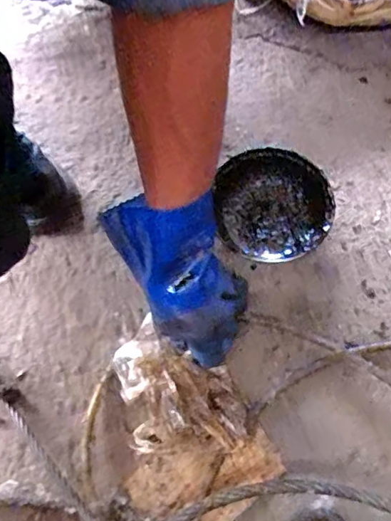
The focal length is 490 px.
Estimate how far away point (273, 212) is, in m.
0.570
